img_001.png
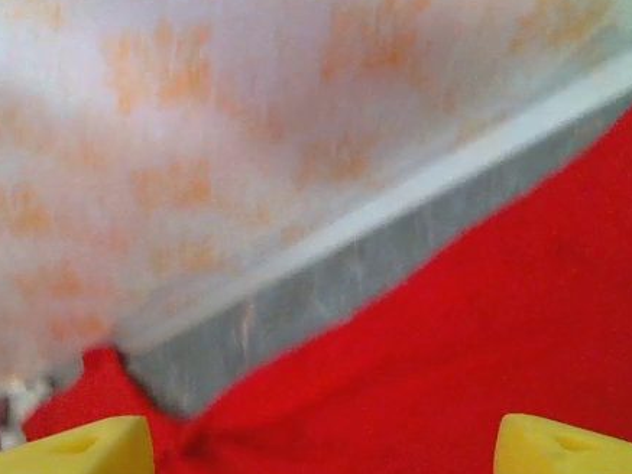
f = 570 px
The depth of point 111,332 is 50.1cm.
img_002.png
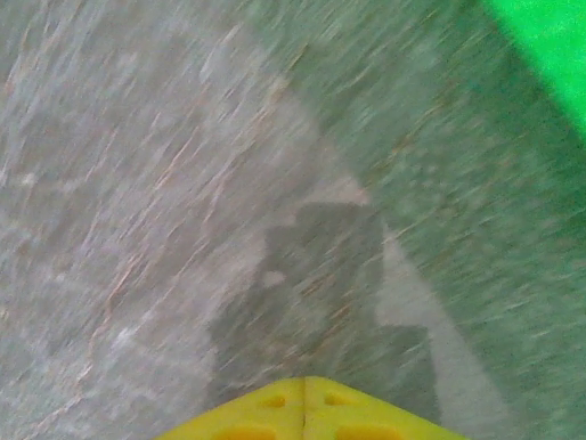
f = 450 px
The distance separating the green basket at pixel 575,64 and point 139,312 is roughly 12.4cm.
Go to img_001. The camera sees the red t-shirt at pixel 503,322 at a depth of 28.3cm.
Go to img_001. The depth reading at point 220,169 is 31.6cm.
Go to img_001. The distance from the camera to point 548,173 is 28.7cm.
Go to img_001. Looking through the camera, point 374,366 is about 32.2cm away.
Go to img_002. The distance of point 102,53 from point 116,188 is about 3.5cm.
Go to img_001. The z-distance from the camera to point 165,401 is 44.0cm.
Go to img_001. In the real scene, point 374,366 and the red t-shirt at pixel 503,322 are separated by 7.8cm, point to point.
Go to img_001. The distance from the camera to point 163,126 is 27.4cm.
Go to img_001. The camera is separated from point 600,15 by 26.6cm.
